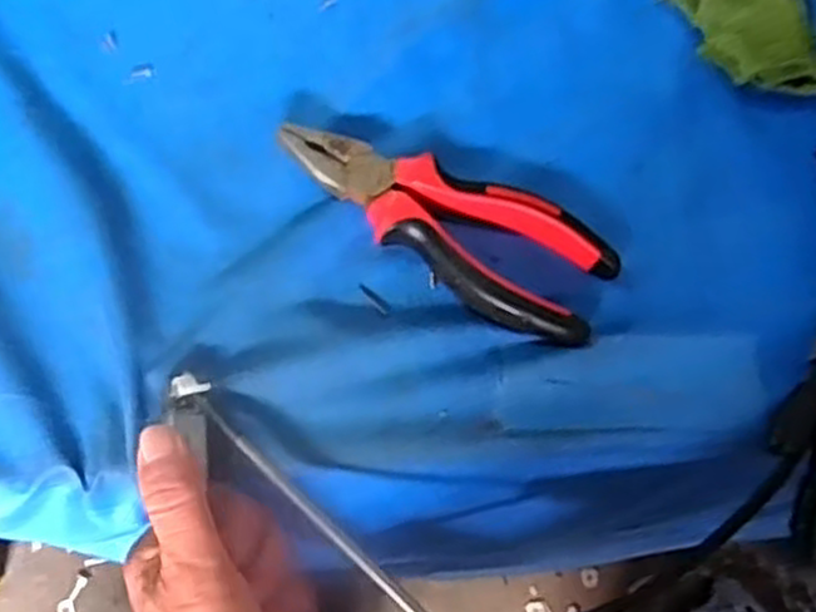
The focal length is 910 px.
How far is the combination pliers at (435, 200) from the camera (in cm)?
40.3
